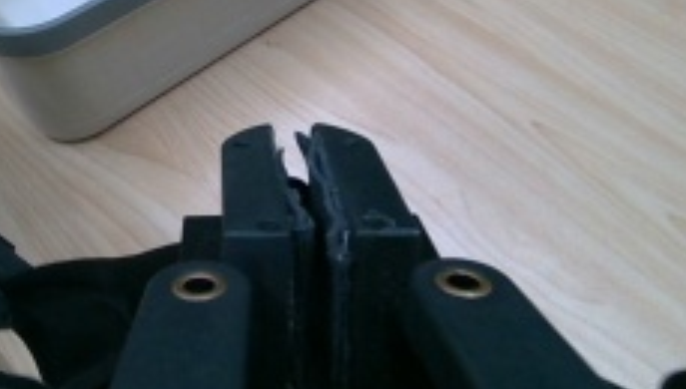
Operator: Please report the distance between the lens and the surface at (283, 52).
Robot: 0.386 meters
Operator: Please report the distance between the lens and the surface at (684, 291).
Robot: 0.309 meters
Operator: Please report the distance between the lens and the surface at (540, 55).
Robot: 0.390 meters
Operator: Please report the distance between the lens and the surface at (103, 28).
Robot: 0.285 meters
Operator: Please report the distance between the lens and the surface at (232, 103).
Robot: 0.361 meters
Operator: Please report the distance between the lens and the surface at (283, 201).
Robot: 0.088 meters
